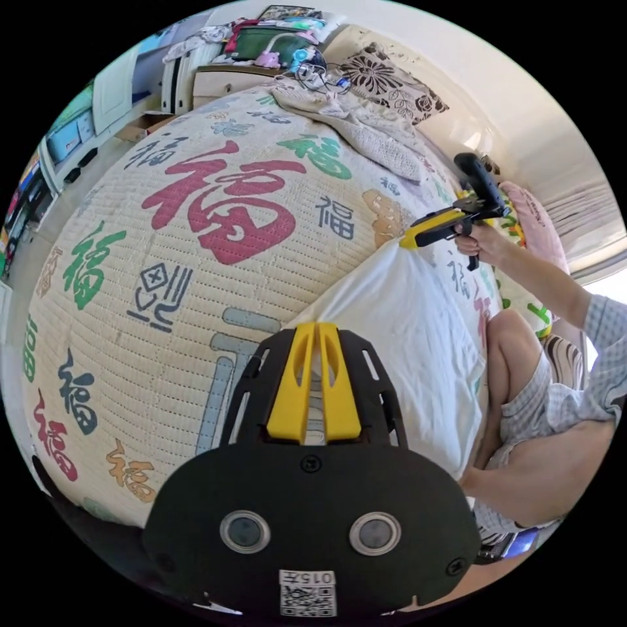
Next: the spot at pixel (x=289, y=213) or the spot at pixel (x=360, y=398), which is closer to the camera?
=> The spot at pixel (x=360, y=398).
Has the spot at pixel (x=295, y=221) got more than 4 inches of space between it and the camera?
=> Yes.
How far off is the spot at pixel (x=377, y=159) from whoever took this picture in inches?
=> 13.0 inches.
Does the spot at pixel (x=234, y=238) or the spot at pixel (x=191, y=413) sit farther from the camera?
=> The spot at pixel (x=234, y=238).
